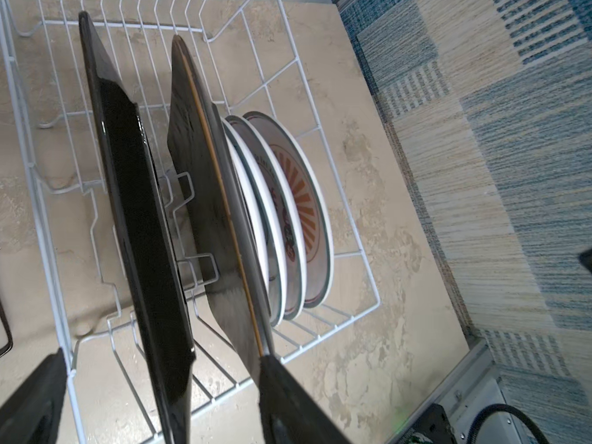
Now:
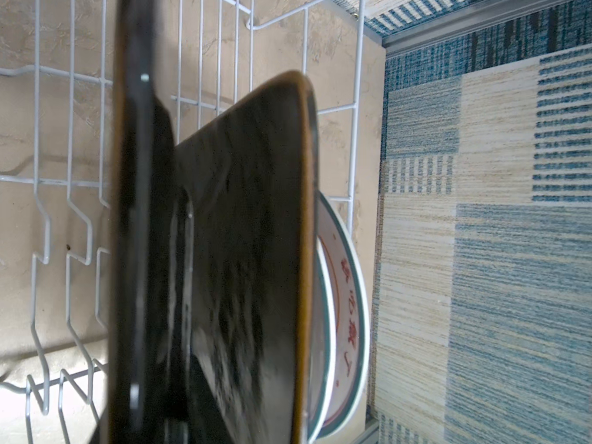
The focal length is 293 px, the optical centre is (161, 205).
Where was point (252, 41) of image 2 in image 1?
[210, 50]
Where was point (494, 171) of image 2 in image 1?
[478, 56]
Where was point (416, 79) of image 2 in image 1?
[375, 14]
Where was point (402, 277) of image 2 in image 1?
[441, 186]
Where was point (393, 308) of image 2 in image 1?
[446, 219]
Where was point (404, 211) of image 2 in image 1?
[416, 127]
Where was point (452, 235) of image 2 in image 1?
[468, 128]
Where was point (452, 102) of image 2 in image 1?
[414, 17]
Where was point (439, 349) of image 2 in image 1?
[507, 239]
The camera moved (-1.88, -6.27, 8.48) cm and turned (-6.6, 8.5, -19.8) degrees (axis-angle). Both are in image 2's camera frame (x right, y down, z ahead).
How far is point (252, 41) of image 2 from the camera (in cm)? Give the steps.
Match in image 1: (210, 50)
Lens distortion: small, but non-square pixels can throw off triangulation
Depth ≈ 36.3 cm
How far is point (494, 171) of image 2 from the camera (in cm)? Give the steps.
Match in image 1: (478, 56)
Lens distortion: small, but non-square pixels can throw off triangulation
Depth ≈ 48.4 cm
